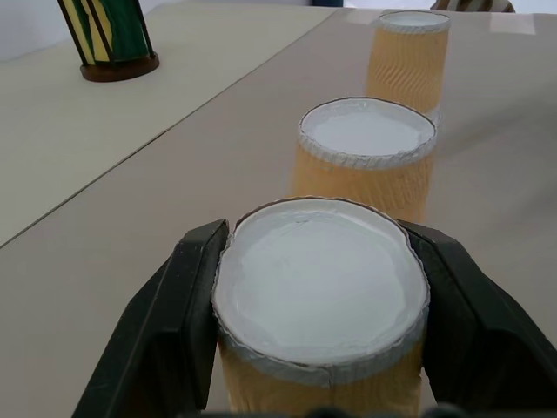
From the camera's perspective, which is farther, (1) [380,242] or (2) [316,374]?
(1) [380,242]

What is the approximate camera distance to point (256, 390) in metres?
0.067

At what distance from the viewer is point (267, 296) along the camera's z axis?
73 millimetres

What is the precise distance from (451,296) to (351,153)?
0.072 metres

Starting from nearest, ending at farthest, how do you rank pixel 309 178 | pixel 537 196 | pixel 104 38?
pixel 309 178, pixel 537 196, pixel 104 38

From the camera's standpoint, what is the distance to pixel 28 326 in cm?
16.7

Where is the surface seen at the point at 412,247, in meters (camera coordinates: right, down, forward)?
(0.032, 0.009, 0.083)

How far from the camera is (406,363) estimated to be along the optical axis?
66 mm

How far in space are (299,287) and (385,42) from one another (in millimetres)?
255

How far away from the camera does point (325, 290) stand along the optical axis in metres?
0.074

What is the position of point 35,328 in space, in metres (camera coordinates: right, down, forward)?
(-0.120, 0.058, 0.166)

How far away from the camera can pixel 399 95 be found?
27.8 centimetres

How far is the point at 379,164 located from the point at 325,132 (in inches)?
1.05

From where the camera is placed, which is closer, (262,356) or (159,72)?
(262,356)

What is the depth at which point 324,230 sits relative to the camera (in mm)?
90

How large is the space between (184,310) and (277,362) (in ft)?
0.062

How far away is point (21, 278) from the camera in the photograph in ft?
0.630

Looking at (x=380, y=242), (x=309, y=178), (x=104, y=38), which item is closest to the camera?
(x=380, y=242)

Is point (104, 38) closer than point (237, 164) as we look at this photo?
No

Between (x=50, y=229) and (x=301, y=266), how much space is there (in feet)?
0.695

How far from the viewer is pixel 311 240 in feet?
0.285

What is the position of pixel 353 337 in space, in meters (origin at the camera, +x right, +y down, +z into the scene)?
(0.014, 0.024, 0.064)

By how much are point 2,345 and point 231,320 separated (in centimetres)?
15.8
